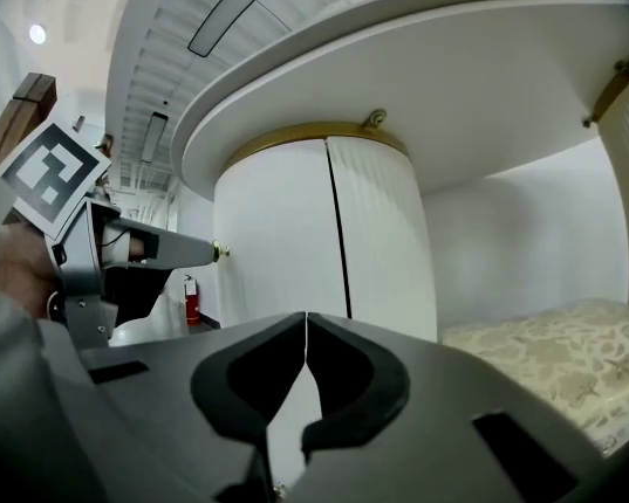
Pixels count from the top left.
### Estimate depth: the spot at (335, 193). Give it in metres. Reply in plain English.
Measured from the camera, the spot at (335, 193) is 0.170m away.

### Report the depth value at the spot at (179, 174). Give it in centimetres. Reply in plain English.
Measured from the camera, the spot at (179, 174) is 25.7cm away.

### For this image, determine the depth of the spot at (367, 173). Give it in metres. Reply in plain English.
Measured from the camera, the spot at (367, 173) is 0.180m away.

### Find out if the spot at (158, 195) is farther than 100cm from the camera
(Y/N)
Y

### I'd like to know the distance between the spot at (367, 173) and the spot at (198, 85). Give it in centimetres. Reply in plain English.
The estimated distance from the spot at (198, 85) to the spot at (367, 173) is 261.4cm.

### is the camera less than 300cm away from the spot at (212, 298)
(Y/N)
Y

